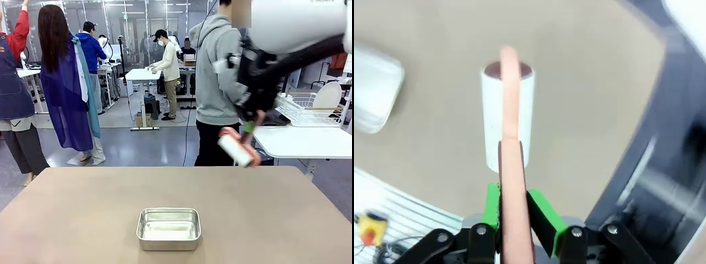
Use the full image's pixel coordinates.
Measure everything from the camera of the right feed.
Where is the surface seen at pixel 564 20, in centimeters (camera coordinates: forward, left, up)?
(47.7, -7.4, 23.4)

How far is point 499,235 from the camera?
115 millimetres

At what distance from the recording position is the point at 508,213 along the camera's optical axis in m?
0.128

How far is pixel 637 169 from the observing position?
148.9 centimetres

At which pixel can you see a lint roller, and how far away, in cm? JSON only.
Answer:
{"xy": [508, 119], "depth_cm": 17.3}

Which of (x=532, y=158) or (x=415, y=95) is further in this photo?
(x=532, y=158)

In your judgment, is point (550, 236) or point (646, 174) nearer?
point (550, 236)

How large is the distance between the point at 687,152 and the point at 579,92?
1.557 meters

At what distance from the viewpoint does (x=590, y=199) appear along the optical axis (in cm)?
57.7

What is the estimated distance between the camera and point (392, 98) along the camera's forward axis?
415 mm

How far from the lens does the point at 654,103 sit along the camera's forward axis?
1.437m

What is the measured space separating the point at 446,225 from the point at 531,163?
33.7 cm

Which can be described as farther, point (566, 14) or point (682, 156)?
point (682, 156)

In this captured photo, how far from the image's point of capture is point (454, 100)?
17.77 inches

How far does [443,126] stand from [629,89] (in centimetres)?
42.6

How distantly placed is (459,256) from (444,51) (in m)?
0.414

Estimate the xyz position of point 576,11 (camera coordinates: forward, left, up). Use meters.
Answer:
(0.480, -0.103, 0.259)

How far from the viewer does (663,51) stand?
0.560 meters
